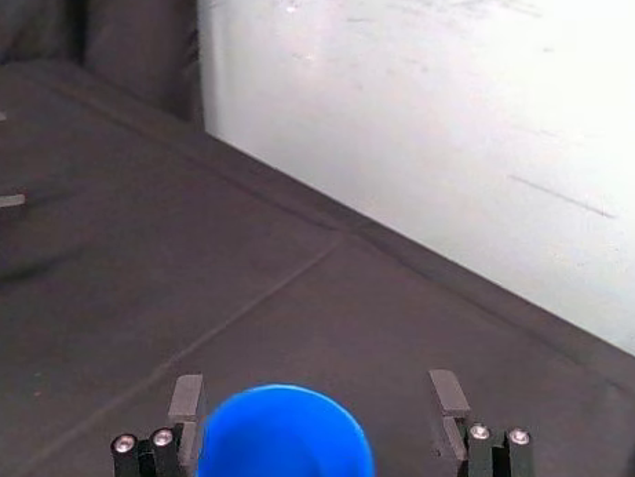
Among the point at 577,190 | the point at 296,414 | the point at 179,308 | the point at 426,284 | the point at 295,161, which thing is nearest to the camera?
the point at 296,414

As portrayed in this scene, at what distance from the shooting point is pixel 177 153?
57.4cm

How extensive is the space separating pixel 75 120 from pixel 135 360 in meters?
0.383

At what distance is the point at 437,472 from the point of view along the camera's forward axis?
311mm

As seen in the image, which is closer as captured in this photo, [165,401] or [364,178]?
[165,401]

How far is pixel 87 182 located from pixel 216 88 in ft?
1.824

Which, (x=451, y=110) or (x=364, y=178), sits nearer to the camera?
(x=451, y=110)

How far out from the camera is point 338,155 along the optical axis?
871 mm

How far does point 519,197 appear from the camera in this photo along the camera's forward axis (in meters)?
0.684

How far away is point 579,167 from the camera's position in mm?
621

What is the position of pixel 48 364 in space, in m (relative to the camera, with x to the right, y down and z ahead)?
(-0.175, 0.082, 0.343)

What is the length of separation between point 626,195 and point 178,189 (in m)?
0.472

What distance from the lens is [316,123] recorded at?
876mm

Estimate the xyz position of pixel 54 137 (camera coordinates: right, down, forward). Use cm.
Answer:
(-29.4, -11.3, 58.4)

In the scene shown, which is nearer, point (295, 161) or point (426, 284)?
point (426, 284)

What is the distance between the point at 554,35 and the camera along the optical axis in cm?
58.2

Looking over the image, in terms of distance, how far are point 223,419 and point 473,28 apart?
0.559 m

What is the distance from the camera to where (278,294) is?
0.416 m

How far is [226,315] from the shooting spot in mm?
393

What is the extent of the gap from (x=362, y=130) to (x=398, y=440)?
56.5 centimetres

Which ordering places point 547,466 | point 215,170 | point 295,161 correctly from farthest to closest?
point 295,161 > point 215,170 > point 547,466

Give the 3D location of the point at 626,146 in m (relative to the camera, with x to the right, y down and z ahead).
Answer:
(0.319, -0.096, 0.580)

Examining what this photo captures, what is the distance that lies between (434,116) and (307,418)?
547 millimetres
